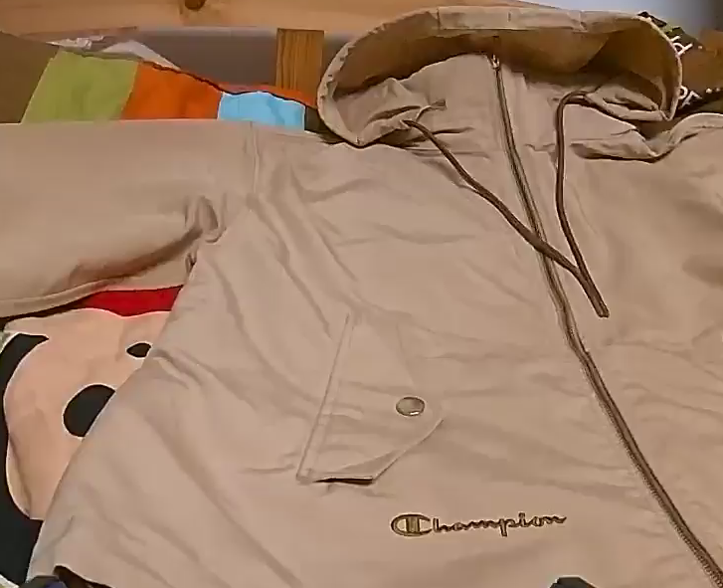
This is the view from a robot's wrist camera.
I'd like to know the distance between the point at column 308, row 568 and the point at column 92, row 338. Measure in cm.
20.7 cm
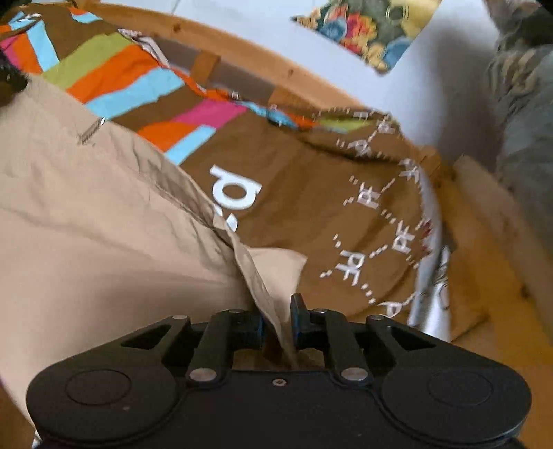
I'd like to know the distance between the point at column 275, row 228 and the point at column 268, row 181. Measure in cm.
7.8 cm
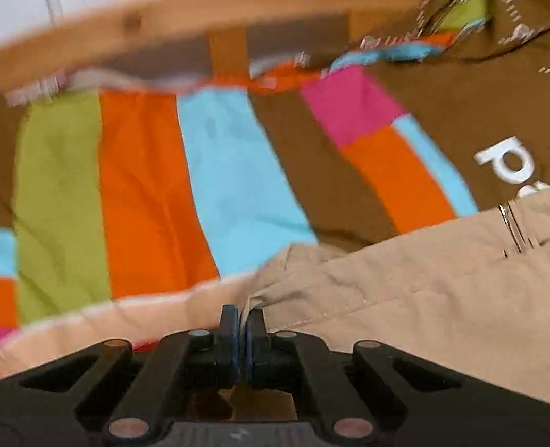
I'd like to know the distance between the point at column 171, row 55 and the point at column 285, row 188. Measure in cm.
22.9 cm
